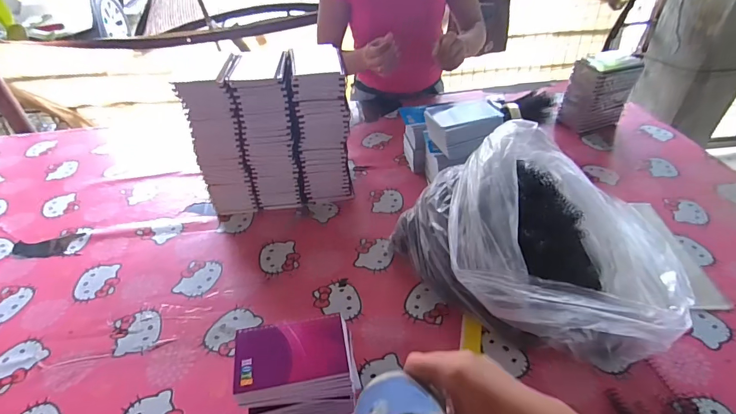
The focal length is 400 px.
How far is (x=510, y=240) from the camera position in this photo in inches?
21.67

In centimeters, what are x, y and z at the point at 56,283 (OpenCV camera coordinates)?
(-55.6, 13.7, 70.5)

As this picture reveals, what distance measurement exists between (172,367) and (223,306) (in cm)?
11.7

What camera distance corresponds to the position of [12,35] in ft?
6.060

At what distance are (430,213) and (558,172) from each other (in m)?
0.224

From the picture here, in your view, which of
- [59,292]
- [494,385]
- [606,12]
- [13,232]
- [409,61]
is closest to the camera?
[494,385]

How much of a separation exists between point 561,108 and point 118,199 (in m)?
1.145

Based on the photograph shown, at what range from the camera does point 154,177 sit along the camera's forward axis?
3.135 ft

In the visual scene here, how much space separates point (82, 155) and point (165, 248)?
0.485 m

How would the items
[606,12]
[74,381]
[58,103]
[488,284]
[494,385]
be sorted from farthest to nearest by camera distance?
[606,12]
[58,103]
[74,381]
[488,284]
[494,385]

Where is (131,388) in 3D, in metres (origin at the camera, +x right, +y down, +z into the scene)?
(-0.334, 0.256, 0.559)

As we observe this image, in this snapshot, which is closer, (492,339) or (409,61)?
(492,339)

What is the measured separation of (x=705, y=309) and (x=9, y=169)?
151.5cm

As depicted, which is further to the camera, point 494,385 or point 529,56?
point 529,56

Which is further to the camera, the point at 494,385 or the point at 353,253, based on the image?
the point at 353,253

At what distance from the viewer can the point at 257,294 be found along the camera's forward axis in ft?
2.222

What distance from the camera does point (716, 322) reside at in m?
0.607

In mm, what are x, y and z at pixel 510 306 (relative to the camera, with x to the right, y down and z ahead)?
(187, 131, 521)

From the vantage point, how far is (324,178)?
0.826 m

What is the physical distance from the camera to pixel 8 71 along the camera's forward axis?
1.548m

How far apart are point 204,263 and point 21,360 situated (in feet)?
0.942

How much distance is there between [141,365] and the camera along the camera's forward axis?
58.6 cm

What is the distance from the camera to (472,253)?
55.8 centimetres
